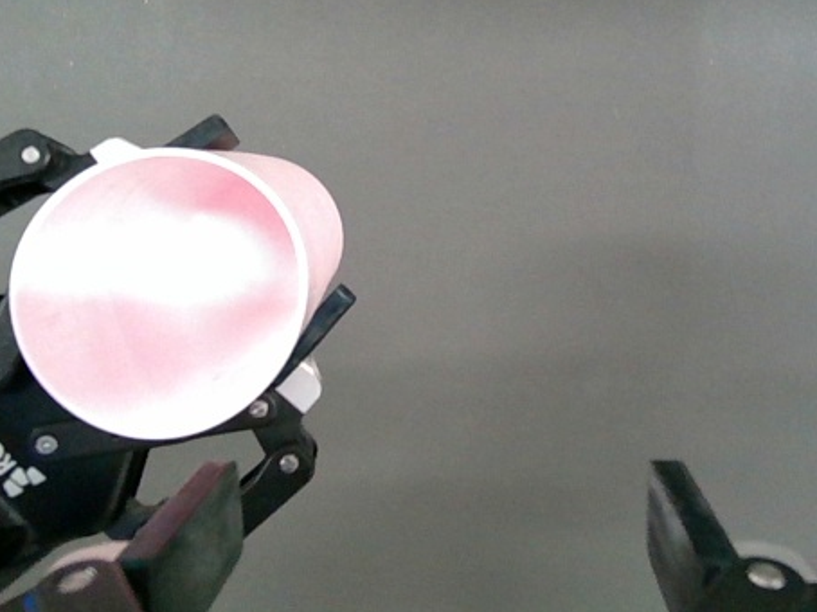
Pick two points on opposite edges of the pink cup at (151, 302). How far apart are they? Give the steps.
Physical size ≈ 7.7 cm
Opposite edges: (83, 420), (238, 154)
Size in the image = √((238 − 83)² + (420 − 154)²) = 308 px
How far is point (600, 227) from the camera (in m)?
0.579
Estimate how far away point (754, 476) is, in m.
0.611
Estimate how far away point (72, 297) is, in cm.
18.5
